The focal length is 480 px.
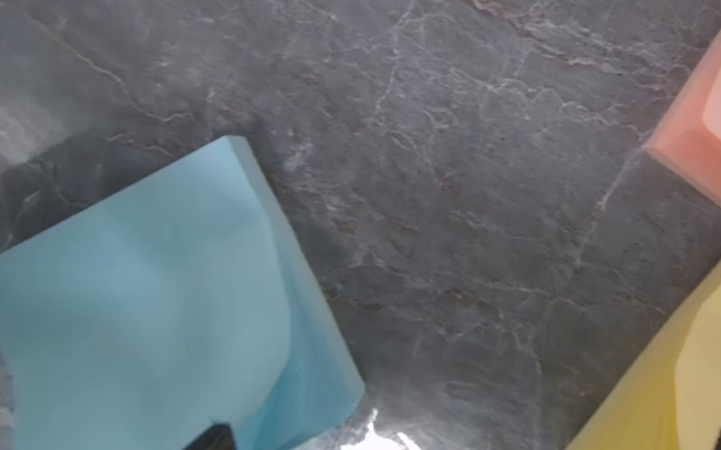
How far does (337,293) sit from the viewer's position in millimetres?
152

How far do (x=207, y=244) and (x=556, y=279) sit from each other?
0.330ft

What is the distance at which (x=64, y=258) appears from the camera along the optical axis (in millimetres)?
158

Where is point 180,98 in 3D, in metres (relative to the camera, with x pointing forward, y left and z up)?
(0.160, 0.052, 0.036)

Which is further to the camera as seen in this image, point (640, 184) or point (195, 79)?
point (195, 79)

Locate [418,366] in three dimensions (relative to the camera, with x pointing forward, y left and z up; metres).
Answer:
(0.147, -0.019, -0.039)

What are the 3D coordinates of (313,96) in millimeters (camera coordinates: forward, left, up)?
(151, 13, 37)

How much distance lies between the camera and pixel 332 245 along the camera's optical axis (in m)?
0.152

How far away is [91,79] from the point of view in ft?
0.541

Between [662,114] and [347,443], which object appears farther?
[347,443]

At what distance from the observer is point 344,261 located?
5.95 inches

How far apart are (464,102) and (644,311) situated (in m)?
0.080

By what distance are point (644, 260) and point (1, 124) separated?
0.645 feet

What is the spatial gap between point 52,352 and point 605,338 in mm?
154

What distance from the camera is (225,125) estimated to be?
0.157 metres

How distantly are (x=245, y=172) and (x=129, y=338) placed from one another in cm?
5.1

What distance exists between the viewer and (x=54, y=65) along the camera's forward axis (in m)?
0.167

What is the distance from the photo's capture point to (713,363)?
0.371 ft

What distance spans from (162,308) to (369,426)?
0.214ft

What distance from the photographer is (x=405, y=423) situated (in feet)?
0.487
